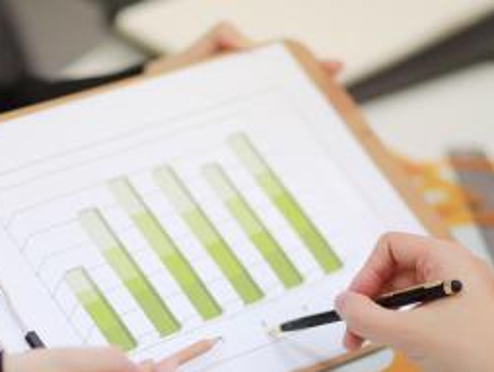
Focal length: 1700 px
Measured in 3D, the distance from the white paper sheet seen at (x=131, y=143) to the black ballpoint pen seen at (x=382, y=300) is 19 centimeters.
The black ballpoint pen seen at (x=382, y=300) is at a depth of 91 centimeters.
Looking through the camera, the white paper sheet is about 100 centimeters away.
